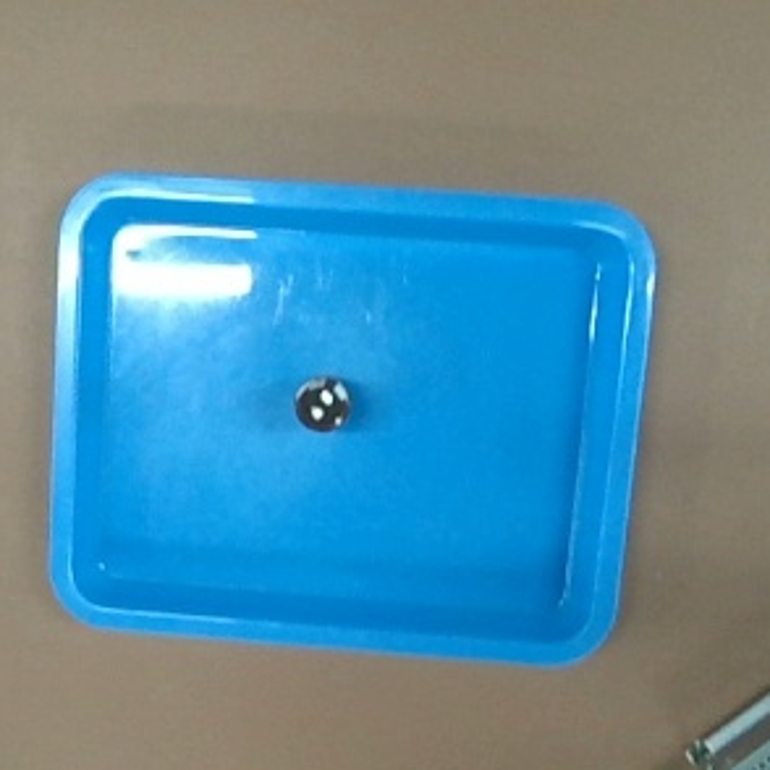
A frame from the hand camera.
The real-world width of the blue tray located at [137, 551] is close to 34cm.
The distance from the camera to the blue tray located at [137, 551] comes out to 62cm.
